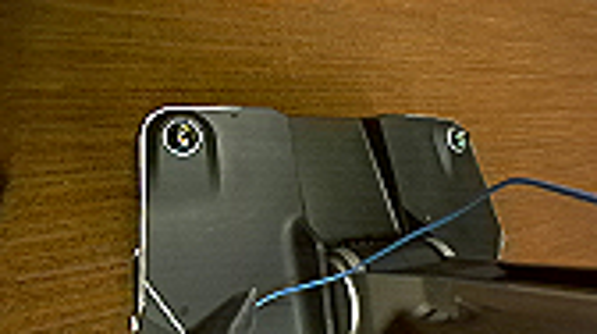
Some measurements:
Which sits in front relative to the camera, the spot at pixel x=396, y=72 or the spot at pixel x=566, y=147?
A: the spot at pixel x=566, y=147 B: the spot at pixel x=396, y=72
B
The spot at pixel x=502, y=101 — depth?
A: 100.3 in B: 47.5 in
B
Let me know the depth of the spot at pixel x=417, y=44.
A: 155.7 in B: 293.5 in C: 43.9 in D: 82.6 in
C
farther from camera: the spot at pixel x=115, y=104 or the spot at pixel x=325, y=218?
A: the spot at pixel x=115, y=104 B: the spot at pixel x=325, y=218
A
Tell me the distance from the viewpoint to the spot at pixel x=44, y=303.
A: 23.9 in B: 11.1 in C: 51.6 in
A
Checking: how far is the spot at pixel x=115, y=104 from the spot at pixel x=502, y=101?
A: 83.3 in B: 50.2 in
B
